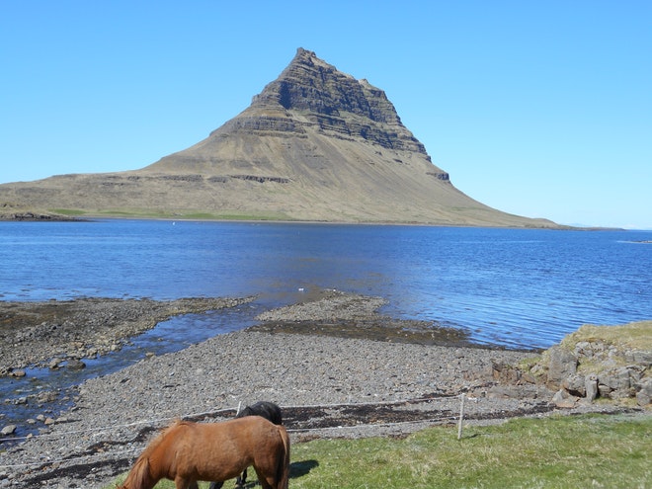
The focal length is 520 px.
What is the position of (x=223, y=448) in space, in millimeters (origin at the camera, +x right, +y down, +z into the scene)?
(-2238, 4455, 11312)

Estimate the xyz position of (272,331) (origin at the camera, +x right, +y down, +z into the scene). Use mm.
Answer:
(-4643, 7496, 44562)

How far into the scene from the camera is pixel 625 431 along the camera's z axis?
17750mm

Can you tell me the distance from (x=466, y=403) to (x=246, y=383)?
38.7 ft

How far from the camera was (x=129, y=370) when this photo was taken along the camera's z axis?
31750mm

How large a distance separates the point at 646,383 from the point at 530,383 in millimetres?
6132

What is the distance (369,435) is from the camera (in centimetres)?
2006

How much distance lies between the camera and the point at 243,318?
165ft

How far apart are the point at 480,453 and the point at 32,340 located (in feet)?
114

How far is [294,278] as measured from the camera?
79.2m

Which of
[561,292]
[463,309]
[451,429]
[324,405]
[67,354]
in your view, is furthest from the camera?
[561,292]

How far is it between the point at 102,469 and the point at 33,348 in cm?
2266

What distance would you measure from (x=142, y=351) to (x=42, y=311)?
56.3ft

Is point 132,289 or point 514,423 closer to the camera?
point 514,423

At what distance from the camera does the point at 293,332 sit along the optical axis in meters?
44.4

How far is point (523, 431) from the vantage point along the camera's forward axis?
1802 centimetres

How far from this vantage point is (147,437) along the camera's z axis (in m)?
21.0

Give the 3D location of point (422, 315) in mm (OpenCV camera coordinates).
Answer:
(10140, 7488, 54406)

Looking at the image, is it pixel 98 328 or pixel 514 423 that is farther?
pixel 98 328

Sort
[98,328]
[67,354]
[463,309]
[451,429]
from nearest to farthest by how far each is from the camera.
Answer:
[451,429]
[67,354]
[98,328]
[463,309]

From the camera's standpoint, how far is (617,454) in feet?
48.4

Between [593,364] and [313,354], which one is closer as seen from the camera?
[593,364]

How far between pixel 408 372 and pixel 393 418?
30.0 feet
